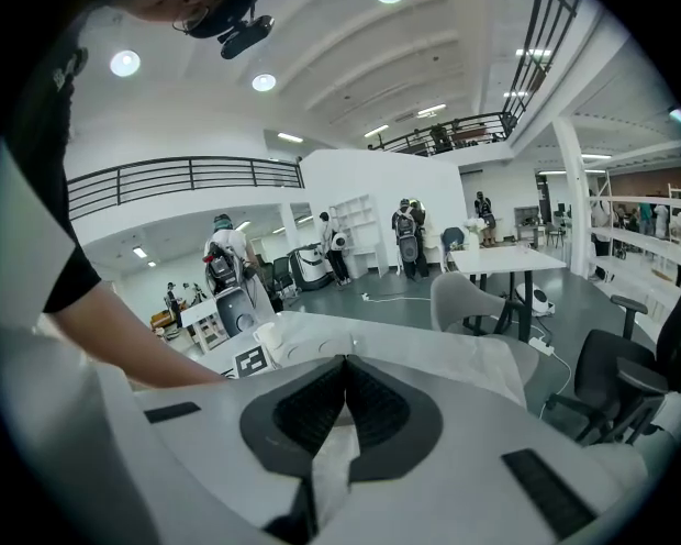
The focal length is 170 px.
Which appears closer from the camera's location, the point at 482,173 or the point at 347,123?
the point at 482,173

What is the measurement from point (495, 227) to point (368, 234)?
434.3 cm

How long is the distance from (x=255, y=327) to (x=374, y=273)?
11.971 ft

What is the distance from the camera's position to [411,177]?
3.107 m

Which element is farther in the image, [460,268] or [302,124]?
[302,124]

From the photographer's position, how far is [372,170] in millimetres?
3473

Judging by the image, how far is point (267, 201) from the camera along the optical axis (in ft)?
12.716

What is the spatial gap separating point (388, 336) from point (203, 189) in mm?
4200

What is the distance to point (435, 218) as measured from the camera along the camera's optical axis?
10.270ft

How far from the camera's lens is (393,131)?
616.9 cm

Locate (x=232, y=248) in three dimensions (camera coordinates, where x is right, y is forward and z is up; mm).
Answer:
(-948, 1306, 207)

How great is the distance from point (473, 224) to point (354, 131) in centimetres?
852.7

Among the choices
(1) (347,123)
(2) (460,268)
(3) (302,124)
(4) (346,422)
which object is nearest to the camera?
(4) (346,422)

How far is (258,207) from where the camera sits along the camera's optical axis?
3.828 m

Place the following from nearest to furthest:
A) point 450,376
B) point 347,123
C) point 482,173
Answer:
point 450,376 < point 482,173 < point 347,123

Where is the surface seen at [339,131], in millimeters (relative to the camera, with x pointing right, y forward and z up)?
(-65, 6366, 6572)

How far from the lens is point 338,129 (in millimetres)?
6260

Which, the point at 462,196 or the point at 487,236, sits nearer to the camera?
the point at 462,196

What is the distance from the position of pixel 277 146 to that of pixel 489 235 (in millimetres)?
7983

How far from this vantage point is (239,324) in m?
1.346

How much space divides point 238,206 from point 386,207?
11.136 ft

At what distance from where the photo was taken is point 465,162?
134.04 inches

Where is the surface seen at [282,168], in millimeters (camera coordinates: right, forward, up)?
(-1796, 4522, 3211)
